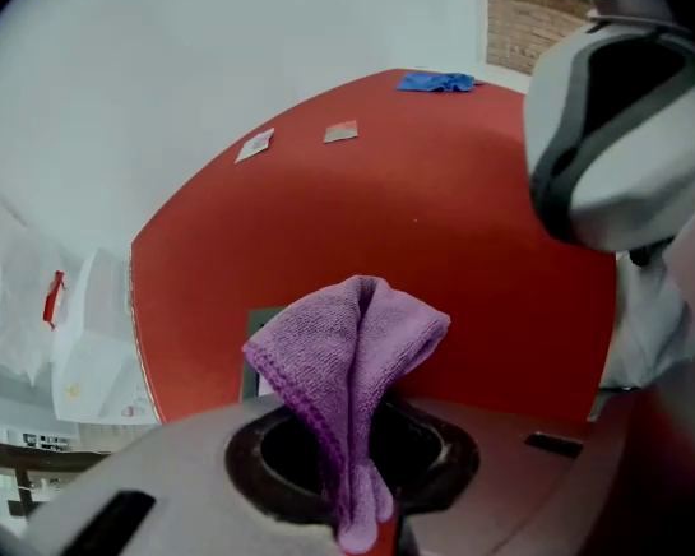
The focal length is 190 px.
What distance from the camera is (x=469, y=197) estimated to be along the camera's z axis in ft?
0.628

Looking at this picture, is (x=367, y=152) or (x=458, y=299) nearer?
(x=458, y=299)

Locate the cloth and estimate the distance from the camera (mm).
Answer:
(352, 353), 89 mm

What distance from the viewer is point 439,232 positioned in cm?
17.7

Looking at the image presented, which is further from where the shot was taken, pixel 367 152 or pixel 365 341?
pixel 367 152

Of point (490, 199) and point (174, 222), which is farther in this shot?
point (174, 222)

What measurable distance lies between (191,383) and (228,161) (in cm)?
46.7

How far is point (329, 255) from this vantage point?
0.618ft

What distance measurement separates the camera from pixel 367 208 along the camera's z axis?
0.209m

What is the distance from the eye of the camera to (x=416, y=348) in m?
0.091

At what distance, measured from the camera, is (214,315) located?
0.183 m

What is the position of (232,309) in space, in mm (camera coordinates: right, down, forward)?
(-120, 32, 181)

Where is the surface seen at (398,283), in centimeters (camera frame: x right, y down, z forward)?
(4.3, 0.5, 16.0)

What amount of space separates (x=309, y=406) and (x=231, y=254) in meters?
0.221

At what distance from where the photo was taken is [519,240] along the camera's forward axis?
155mm

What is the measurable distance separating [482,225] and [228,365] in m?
0.284

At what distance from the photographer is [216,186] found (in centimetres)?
33.0

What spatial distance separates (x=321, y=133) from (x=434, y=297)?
0.377m
